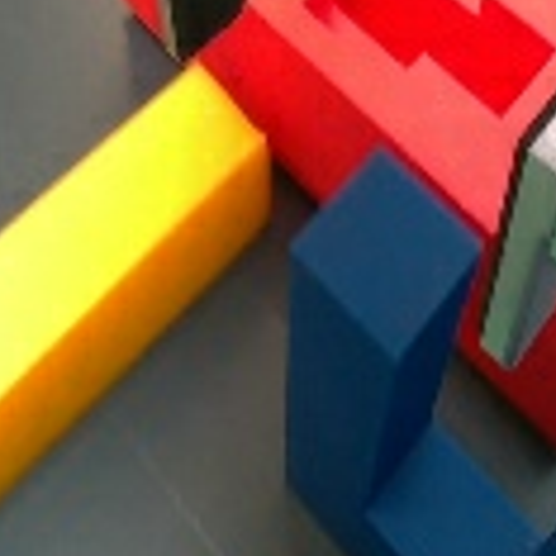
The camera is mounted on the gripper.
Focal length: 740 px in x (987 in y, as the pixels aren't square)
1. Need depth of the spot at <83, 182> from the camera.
about 24 cm
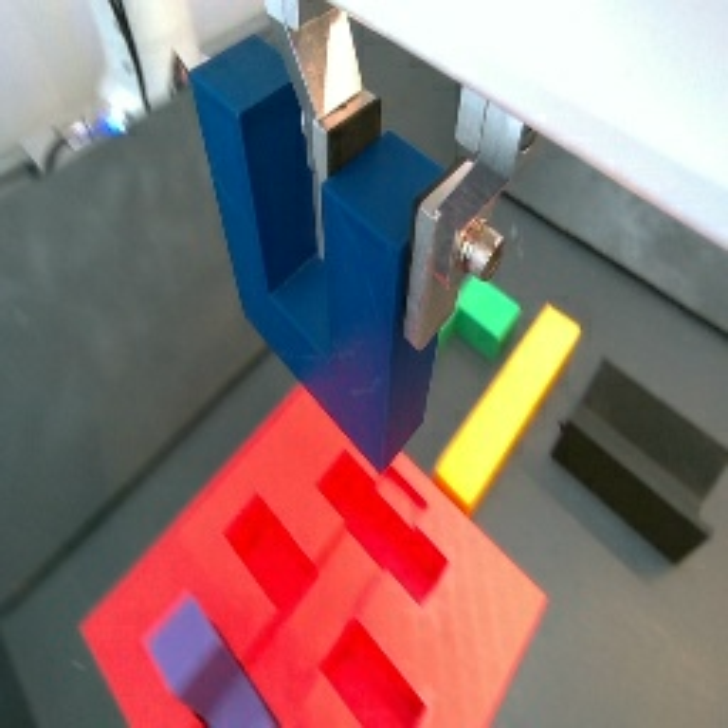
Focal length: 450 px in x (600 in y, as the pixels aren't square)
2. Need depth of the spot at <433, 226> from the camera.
about 12 cm
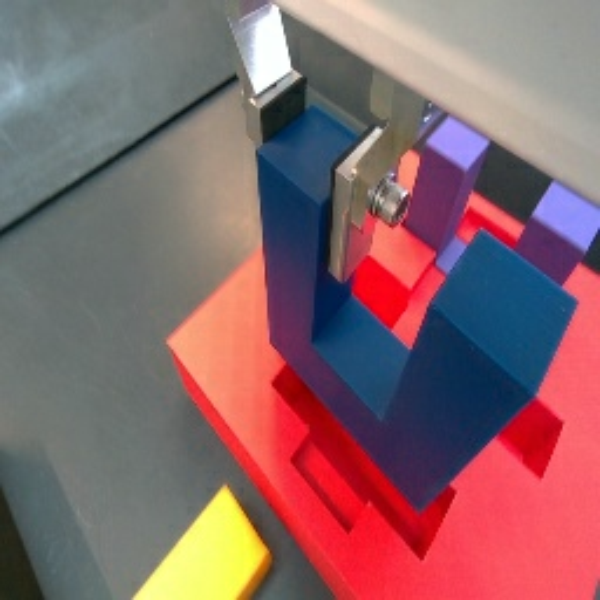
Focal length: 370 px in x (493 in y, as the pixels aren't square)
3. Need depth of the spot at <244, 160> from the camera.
about 39 cm
